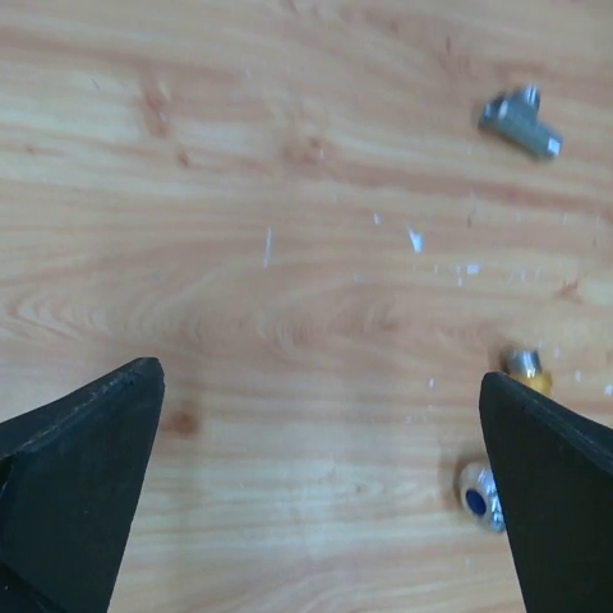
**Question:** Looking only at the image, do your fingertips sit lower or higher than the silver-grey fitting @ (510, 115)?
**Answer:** lower

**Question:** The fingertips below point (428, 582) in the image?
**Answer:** no

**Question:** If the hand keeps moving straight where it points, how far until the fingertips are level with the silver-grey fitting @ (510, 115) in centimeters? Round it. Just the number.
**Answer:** 25

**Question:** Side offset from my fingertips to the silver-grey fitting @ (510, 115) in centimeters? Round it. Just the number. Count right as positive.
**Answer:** +12

